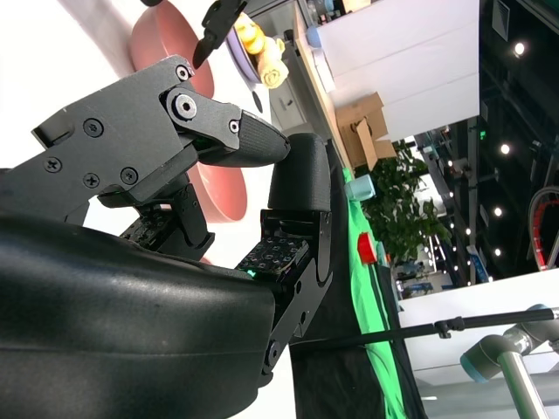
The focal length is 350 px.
Pick the farther one: the pink bowl at <224, 187> or the point at <451, 156>. the point at <451, 156>
How much distance separates the camera from the point at <463, 60>? about 201cm
Work out how far the point at <315, 379> is from the camera's viewpoint. about 88cm
Which one is deeper in the image, the point at <521, 130> or the point at <424, 71>? the point at <521, 130>
Which one is deeper in the image, the point at <351, 115> or the point at <408, 246>? the point at <408, 246>
